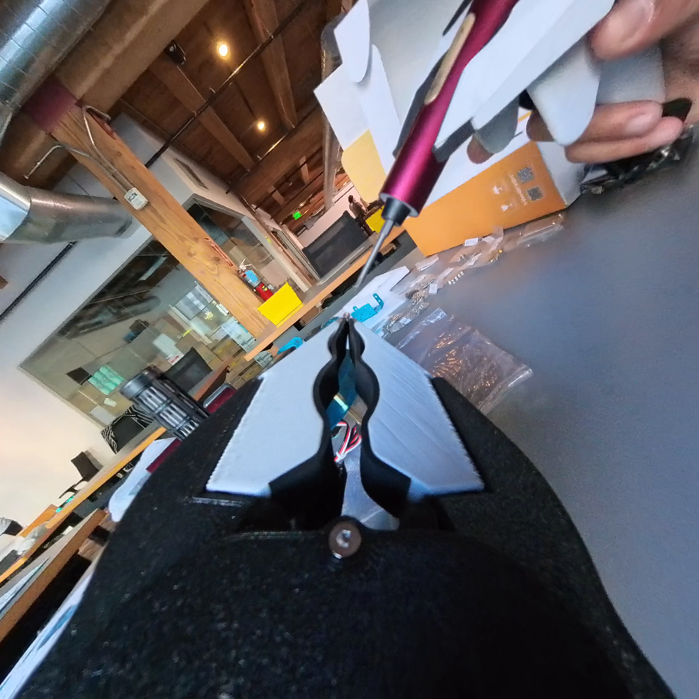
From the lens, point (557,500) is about 6 cm away.
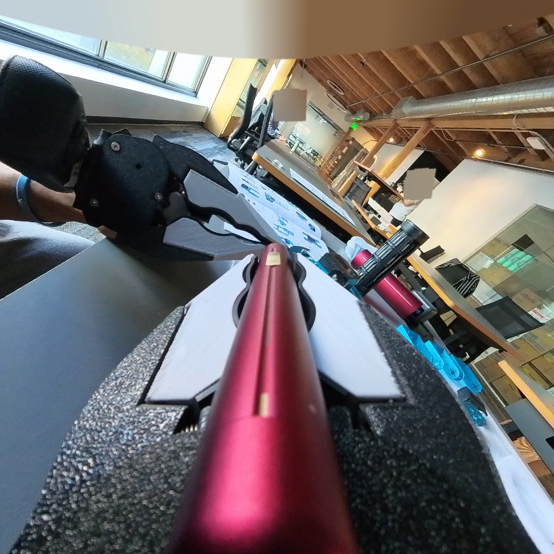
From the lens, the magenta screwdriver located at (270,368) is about 6 cm away.
